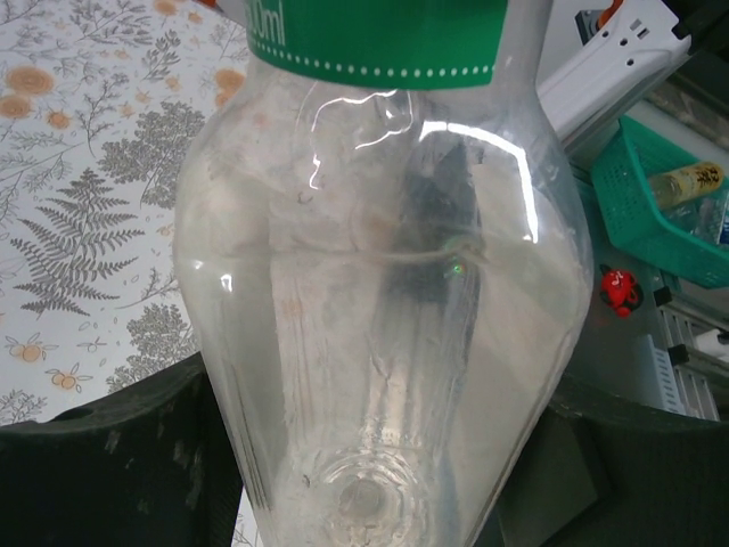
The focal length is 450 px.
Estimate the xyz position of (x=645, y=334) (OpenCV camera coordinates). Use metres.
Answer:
(0.454, 0.095, 0.703)

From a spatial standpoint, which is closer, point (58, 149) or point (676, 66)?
point (676, 66)

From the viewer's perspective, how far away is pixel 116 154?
1.521 ft

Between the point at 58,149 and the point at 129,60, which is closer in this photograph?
the point at 58,149

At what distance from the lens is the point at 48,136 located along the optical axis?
1.448 feet

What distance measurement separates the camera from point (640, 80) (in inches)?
15.19

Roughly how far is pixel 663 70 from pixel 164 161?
488mm

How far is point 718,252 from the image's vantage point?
2.354ft

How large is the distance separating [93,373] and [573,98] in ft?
1.58

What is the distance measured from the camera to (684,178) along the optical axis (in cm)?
77.7

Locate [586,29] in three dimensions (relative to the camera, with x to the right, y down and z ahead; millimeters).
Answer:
(304, -330, 594)

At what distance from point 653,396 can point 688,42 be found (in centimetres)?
49.0

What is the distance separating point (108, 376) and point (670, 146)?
0.96 m

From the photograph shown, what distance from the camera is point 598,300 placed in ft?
2.27

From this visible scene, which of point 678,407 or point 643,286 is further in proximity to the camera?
point 643,286

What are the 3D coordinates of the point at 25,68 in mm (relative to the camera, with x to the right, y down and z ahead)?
(-352, -216, 465)

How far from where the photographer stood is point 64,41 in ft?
1.65

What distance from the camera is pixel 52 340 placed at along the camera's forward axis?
1.187 ft

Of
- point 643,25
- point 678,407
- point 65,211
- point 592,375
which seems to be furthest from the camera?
point 678,407

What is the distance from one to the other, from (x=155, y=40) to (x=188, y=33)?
0.05m

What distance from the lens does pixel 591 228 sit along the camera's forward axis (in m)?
0.77

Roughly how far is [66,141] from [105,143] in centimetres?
3.5

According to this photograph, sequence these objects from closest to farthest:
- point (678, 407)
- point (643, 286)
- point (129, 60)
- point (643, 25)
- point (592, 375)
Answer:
point (643, 25) → point (129, 60) → point (592, 375) → point (678, 407) → point (643, 286)
